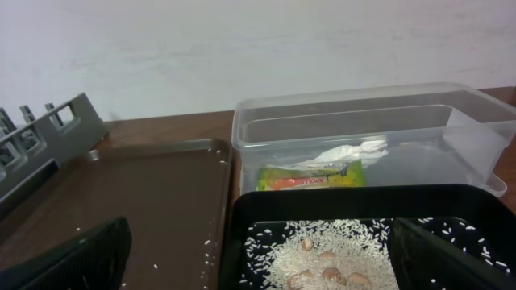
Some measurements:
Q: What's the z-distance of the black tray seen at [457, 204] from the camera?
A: 27.9 cm.
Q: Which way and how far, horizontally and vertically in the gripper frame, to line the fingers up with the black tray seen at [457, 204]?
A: Right by 21.7 cm, down by 10.4 cm.
